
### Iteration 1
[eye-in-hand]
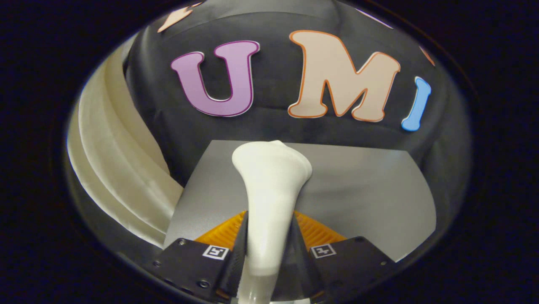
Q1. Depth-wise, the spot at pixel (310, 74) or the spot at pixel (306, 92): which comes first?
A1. That's the spot at pixel (310, 74).

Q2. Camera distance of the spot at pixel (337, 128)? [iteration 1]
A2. It's about 15.2 inches away.

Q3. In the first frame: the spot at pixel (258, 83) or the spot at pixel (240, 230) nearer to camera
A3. Pretty sure it's the spot at pixel (240, 230).


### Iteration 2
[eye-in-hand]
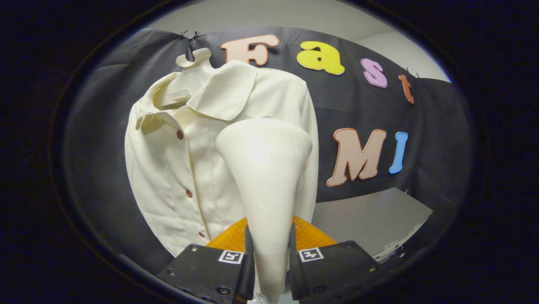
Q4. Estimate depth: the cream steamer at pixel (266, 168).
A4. The cream steamer at pixel (266, 168) sits about 4.2 inches away.

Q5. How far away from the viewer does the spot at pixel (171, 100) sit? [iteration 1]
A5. 14.0 inches from the camera.


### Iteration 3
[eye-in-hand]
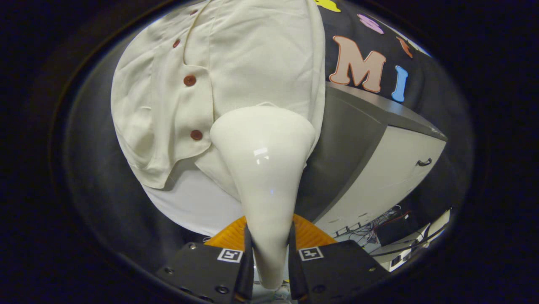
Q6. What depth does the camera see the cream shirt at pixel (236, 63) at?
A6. Maybe 3.9 inches.


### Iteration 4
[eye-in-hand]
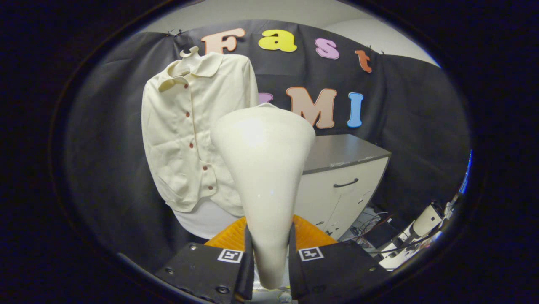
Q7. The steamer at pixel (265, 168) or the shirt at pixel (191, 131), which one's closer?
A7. Going with the steamer.

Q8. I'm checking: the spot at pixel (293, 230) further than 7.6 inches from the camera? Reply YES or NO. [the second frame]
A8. NO.

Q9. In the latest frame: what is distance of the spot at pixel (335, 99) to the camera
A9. Estimated at 27.9 inches.

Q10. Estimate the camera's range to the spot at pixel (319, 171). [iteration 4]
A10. Somewhere near 14.7 inches.

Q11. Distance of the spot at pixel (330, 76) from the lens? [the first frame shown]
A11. Around 10.3 inches.

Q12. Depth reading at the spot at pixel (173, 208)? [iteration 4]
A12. The camera is 15.0 inches from the spot at pixel (173, 208).

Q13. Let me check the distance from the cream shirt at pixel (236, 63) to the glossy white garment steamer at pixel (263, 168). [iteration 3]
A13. My estimate is 4.7 inches.

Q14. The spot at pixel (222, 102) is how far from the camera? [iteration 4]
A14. Estimated at 12.6 inches.

